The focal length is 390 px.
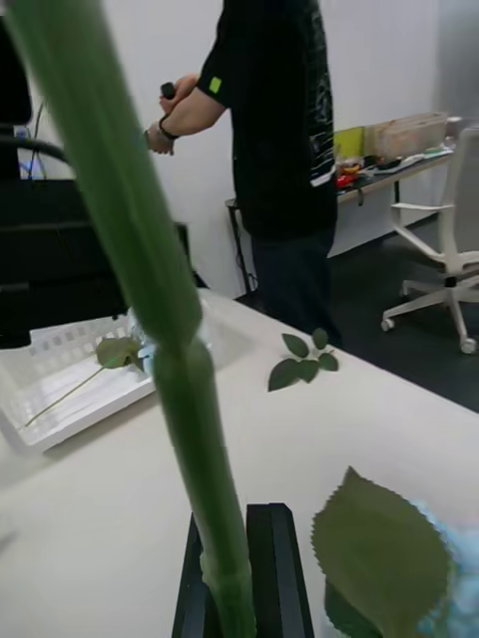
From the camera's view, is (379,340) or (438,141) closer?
(379,340)

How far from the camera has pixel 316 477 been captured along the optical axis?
459 millimetres

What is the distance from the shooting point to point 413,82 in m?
2.759

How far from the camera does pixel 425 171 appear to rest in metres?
3.223

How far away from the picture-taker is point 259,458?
1.652 ft

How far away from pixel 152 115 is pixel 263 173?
4.597ft

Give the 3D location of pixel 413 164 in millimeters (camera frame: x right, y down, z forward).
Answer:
(979, -850, 2126)

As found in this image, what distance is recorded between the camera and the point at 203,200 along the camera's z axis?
7.683 feet

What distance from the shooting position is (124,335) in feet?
2.806

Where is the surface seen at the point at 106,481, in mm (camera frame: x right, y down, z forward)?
(-172, 217, 523)

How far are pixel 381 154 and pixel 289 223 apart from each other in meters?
1.822

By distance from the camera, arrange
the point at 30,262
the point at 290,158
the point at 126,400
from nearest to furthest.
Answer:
the point at 30,262 < the point at 126,400 < the point at 290,158

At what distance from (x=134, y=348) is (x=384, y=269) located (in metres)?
2.385

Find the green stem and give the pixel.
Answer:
[149, 299]

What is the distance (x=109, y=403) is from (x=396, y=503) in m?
0.473

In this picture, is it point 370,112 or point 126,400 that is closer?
point 126,400

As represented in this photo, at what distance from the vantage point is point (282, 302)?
113.5 cm

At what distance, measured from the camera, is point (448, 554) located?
9.58 inches
